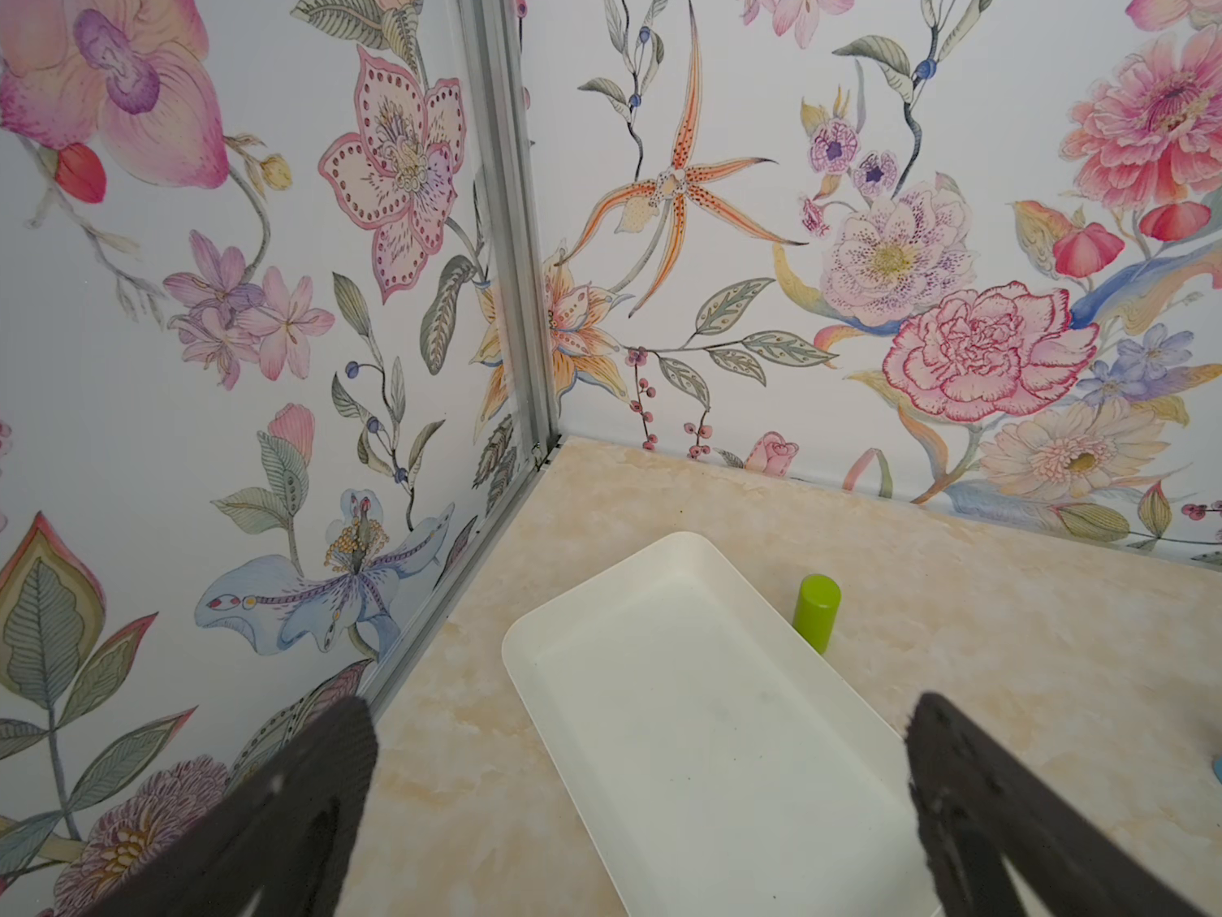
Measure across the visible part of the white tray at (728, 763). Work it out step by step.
True size ≈ 19.1 cm
Edges: (588, 831), (859, 696)
Apparent size = √((859 - 588)² + (831 - 696)²) = 303 px
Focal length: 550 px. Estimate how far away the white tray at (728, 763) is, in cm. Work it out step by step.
Depth = focal length × true size / apparent size = 550 × 19.1 / 303 = 34.7 cm
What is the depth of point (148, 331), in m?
0.269
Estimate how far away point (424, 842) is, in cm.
33.2
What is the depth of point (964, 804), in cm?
7.9
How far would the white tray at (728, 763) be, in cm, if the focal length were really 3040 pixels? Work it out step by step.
Depth = focal length × true size / apparent size = 3040 × 19.1 / 303 = 191.6 cm
